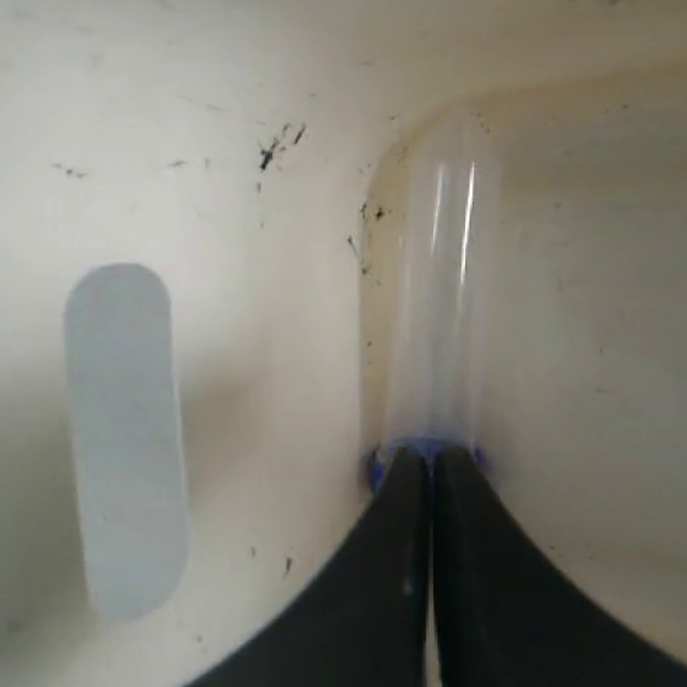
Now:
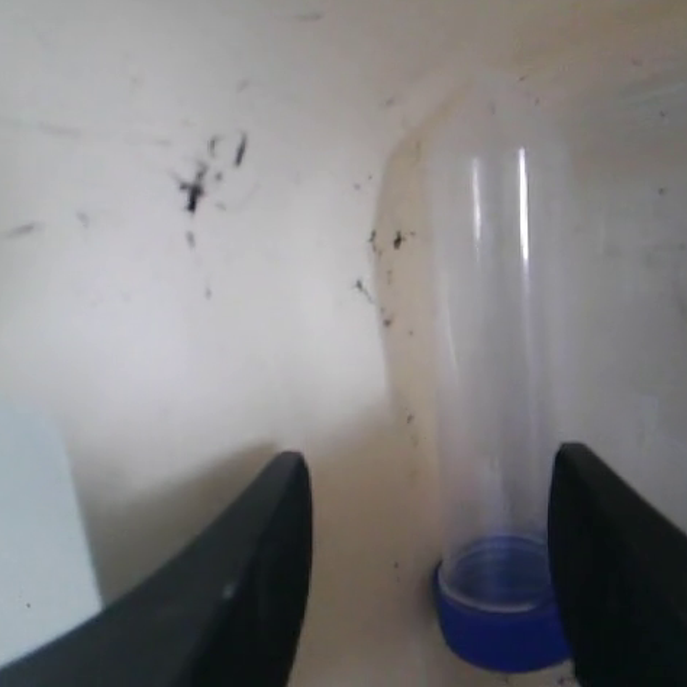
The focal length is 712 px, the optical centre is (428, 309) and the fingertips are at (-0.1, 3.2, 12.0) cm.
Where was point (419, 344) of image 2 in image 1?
[383, 291]
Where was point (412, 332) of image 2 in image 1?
[379, 282]
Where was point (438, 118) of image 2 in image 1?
[422, 132]
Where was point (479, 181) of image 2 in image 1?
[442, 182]
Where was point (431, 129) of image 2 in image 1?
[416, 139]
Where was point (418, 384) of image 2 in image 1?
[378, 320]
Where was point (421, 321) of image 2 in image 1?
[386, 275]
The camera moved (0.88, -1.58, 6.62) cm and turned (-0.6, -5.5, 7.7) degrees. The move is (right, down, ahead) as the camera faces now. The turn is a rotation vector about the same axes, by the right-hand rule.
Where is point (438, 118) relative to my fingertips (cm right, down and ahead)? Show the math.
Same point in image 1: (422, 132)
Lens distortion: small
Corrected for the turn = (422, 132) rotated by (0.6, 5.5, -7.7) degrees = (466, 121)
Disparity in x = 466 - 438 = 28 px
Pixels from centre = 466 - 428 = 38 px
Depth = (focal length × move right - pixels from centre × move ahead) / disparity = (712 × 0.88 - 38 × 6.62) / 28 = (626.56 - 251.56) / 28 = 375 / 28 = 13.4 cm
Right of the camera = (x - centre x) × depth / focal length = (438 - 428) × 13.4 / 712 = 0.2 cm
Down from the camera = (y - centre y) × depth / focal length = (118 - 309) × 13.4 / 712 = -3.6 cm
Offset = (right, down, depth) - fingertips = (0.2, -3.6, 13.4) - (-0.1, 3.2, 12.0) = (0.3, -6.8, 1.4) cm
Would closing now pinch that exact spot? no
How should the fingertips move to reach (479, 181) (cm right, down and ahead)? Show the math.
Same point in image 1: (442, 182)
Lens distortion: small
Corrected for the turn = (442, 182) rotated by (0.6, 5.5, -7.7) degrees = (493, 168)
Disparity in x = 493 - 479 = 14 px
Pixels from centre = 493 - 428 = 65 px
Depth = (focal length × move right - pixels from centre × move ahead) / disparity = (712 × 0.88 - 65 × 6.62) / 14 = (626.56 - 430.3) / 14 = 196.26 / 14 = 14.0 cm
Right of the camera = (x - centre x) × depth / focal length = (479 - 428) × 14.0 / 712 = 1.0 cm
Down from the camera = (y - centre y) × depth / focal length = (181 - 309) × 14.0 / 712 = -2.5 cm
Offset = (right, down, depth) - fingertips = (1.0, -2.5, 14.0) - (-0.1, 3.2, 12.0) = (1.1, -5.7, 2.0) cm
Would closing now pinch that exact spot? no
